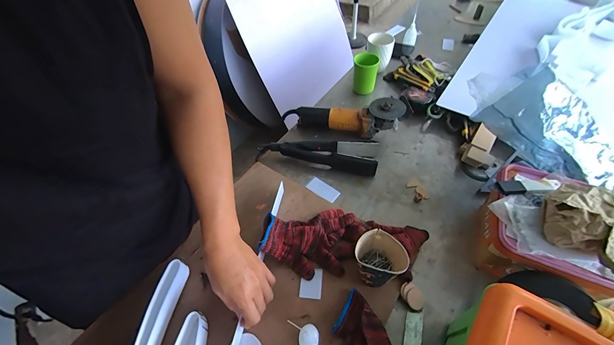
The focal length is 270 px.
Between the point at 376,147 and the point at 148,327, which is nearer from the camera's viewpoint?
the point at 148,327

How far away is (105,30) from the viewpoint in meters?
0.21

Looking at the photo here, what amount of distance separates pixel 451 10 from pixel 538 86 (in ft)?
2.72

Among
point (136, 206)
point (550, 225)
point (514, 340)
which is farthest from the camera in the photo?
point (550, 225)

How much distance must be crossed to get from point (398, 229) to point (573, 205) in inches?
10.21

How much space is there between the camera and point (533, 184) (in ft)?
1.55

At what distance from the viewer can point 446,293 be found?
1.628 ft

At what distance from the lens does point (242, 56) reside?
136.0 cm

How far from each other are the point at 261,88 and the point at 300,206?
1.03m

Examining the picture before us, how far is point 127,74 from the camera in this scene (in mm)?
241

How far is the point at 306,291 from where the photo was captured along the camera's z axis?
0.49 m

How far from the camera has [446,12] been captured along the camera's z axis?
113.0 cm

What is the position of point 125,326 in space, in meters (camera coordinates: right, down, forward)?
(-0.319, 0.272, 0.479)

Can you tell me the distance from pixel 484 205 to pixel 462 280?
173 mm

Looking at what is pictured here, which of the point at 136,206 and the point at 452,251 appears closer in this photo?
the point at 136,206

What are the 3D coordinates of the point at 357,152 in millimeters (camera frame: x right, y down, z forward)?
(128, -49, 684)

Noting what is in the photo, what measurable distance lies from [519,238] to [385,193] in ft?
0.87

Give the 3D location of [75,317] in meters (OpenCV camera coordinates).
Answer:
(-0.401, 0.251, 0.472)

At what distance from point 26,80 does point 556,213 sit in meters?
0.61

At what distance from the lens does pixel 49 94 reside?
0.649ft

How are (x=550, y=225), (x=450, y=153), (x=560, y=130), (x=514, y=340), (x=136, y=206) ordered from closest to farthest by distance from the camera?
(x=514, y=340) < (x=136, y=206) < (x=550, y=225) < (x=560, y=130) < (x=450, y=153)

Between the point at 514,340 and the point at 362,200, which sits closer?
the point at 514,340

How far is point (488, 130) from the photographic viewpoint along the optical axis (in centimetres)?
61.0
